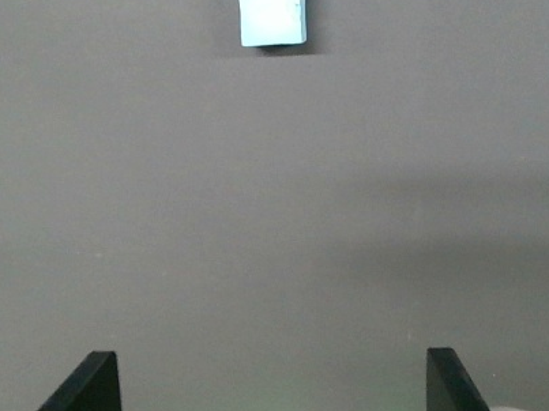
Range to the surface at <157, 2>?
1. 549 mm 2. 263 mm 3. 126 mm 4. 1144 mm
1. 549 mm
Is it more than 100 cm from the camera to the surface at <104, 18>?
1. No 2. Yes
1. No
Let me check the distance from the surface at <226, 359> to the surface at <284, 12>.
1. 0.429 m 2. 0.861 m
1. 0.429 m
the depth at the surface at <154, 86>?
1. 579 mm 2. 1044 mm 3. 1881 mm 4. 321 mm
1. 579 mm
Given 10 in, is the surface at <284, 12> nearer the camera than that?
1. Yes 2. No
2. No
